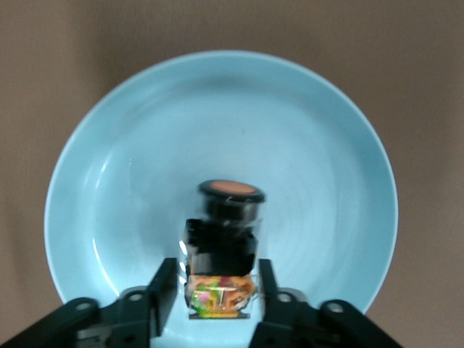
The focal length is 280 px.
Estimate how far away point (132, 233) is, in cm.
15.3
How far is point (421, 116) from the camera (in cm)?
16.8
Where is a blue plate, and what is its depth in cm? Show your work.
Position in the image: (254, 119)
Edge pixels: (53, 175), (394, 183)
Apparent span = √((394 − 53)² + (183 − 175)²) = 341 px
Physical span ≈ 17.3 cm
Depth = focal length × physical span ÷ apparent span = 280 × 17.3 ÷ 341 = 14.2 cm
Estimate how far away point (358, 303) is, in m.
0.165
